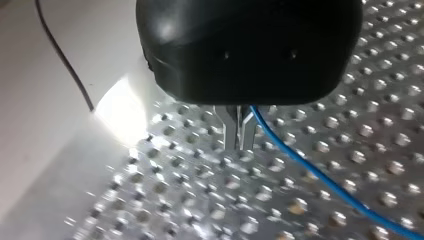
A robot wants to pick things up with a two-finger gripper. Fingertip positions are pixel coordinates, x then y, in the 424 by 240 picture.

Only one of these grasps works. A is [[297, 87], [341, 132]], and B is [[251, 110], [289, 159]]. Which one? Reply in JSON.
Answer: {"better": "B", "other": "misses"}

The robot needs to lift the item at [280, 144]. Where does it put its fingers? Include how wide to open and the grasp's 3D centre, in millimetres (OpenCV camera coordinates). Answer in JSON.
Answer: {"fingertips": [[246, 169], [295, 111]], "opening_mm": 52, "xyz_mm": [35, 6, 188]}

